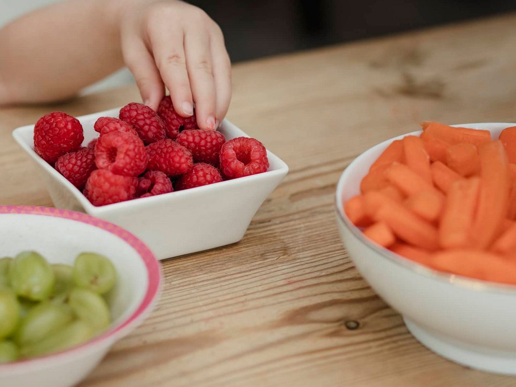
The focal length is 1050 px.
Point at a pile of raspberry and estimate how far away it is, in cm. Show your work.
Position in the image: (143, 154)
Edge pixels: (35, 149), (266, 157)
Apparent size = √((266 − 35)² + (157 − 149)²) = 231 px
Actual size ≈ 10.8 cm
Depth = focal length × actual size ÷ apparent size = 1050 × 10.8 ÷ 231 = 49.1 cm
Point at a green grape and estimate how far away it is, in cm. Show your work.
Position in the image: (60, 340)
Edge pixels: (21, 355), (92, 326)
Apparent size = √((92 − 21)² + (355 − 326)²) = 77 px
Actual size ≈ 2.8 cm
Depth = focal length × actual size ÷ apparent size = 1050 × 2.8 ÷ 77 = 38.2 cm
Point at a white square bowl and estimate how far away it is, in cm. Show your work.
Position in the image: (170, 209)
Edge pixels: (43, 180), (254, 213)
Apparent size = √((254 − 43)² + (213 − 180)²) = 214 px
Actual size ≈ 9.8 cm
Depth = focal length × actual size ÷ apparent size = 1050 × 9.8 ÷ 214 = 48.1 cm
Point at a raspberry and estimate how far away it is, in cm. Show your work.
Position in the image: (121, 154)
Edge pixels: (95, 145), (146, 162)
Apparent size = √((146 − 95)² + (162 − 145)²) = 54 px
Actual size ≈ 2.4 cm
Depth = focal length × actual size ÷ apparent size = 1050 × 2.4 ÷ 54 = 46.7 cm
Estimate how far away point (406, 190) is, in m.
0.432
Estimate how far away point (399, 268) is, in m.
0.400
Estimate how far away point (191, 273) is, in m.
0.485
